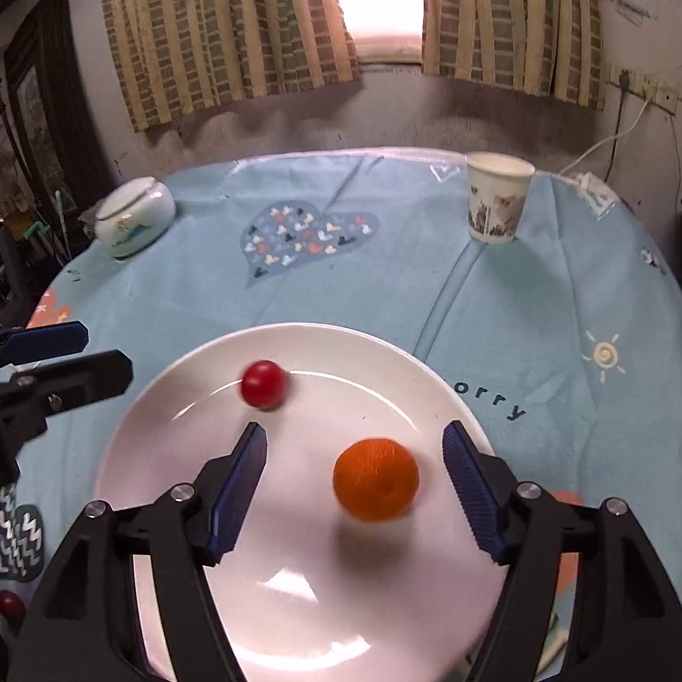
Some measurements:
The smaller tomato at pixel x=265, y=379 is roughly 3cm across.
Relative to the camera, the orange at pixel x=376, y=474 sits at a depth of 15cm.
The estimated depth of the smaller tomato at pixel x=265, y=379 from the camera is 20cm.
